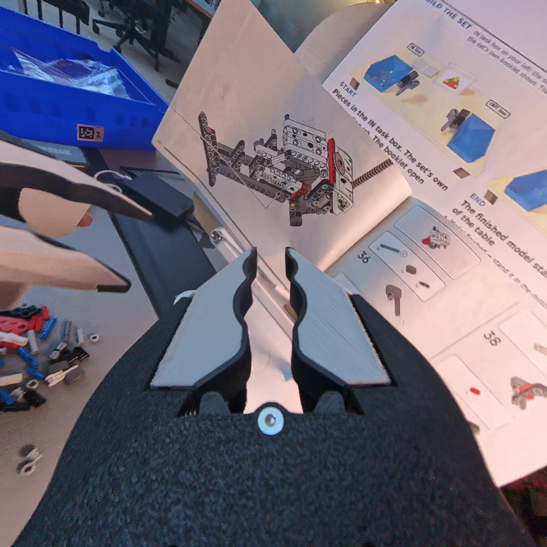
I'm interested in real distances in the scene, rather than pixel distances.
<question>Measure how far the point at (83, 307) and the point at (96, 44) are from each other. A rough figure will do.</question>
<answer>56 centimetres</answer>
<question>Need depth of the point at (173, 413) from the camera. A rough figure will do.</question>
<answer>6 centimetres</answer>
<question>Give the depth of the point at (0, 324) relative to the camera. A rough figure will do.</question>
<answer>22 centimetres</answer>
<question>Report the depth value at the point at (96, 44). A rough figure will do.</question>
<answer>47 centimetres</answer>
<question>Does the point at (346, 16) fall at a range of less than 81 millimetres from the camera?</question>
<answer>No</answer>
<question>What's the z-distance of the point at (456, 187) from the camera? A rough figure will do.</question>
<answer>16 centimetres</answer>
